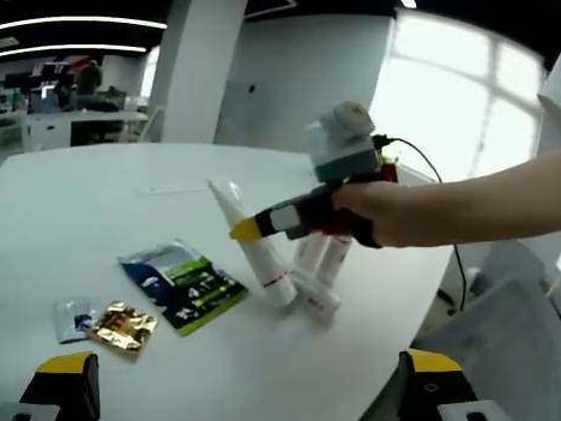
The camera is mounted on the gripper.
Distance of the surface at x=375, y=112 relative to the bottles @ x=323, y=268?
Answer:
about 2.56m
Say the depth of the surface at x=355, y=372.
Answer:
about 0.25m
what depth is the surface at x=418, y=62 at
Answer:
about 2.04m
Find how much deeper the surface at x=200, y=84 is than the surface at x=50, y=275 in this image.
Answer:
about 2.45m
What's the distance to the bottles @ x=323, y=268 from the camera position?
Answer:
about 0.40m
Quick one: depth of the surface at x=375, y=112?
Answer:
about 2.46m
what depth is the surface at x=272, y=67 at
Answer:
about 3.16m
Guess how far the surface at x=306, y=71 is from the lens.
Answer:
about 2.86m
